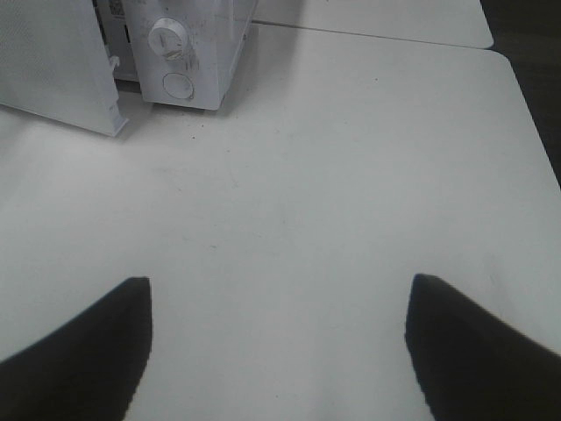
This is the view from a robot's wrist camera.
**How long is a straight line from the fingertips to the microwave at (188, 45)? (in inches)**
15.9 in.

